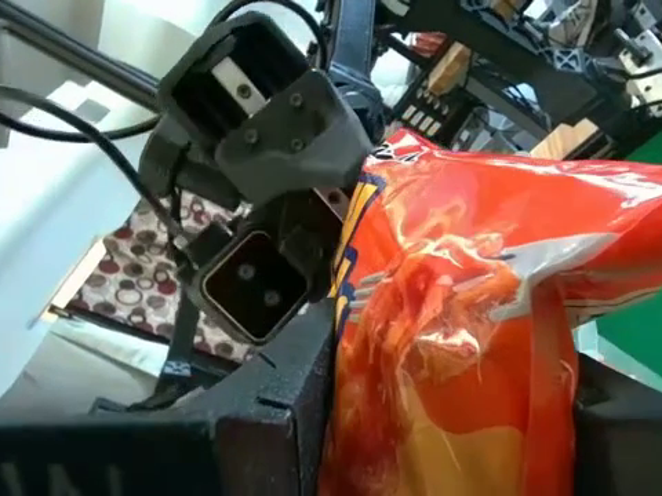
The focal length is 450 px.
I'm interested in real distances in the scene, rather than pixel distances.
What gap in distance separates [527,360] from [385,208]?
1.72 inches

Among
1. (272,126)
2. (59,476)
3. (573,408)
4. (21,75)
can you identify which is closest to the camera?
(59,476)

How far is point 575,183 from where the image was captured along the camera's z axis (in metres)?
0.073

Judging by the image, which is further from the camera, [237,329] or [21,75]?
[21,75]

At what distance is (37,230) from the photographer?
9.930 feet

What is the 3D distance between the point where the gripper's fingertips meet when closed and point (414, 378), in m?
0.043

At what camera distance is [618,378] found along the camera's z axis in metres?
0.063

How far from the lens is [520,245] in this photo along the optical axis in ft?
0.221

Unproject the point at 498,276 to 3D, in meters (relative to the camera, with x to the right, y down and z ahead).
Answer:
(0.025, 0.004, 0.065)

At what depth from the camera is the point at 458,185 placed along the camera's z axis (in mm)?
85

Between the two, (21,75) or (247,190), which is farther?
(21,75)

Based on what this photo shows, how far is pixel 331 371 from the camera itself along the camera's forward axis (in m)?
0.086

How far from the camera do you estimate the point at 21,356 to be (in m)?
2.670

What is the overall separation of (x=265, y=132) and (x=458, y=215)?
0.121 m

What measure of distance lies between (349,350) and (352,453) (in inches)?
0.67

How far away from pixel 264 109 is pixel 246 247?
70 mm

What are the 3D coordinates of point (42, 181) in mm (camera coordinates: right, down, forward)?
(-1949, -454, 3186)

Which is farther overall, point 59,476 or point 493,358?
point 493,358

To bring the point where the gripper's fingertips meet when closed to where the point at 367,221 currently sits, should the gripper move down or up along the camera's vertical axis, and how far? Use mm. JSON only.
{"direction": "up", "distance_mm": 24}

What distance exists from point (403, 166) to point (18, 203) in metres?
3.603

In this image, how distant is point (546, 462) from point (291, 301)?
175 mm

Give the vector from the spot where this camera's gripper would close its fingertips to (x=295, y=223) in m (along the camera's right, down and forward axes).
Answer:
(-0.037, -0.031, 0.114)

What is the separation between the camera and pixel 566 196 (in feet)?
0.235

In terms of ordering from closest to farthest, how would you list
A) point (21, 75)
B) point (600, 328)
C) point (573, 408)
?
point (573, 408) < point (600, 328) < point (21, 75)

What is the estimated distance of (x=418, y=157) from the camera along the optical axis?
10.1cm

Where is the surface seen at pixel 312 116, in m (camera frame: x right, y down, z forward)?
(-0.007, -0.053, 0.182)

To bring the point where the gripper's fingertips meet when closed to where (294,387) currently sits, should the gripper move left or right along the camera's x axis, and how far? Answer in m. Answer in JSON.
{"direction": "left", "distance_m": 0.026}
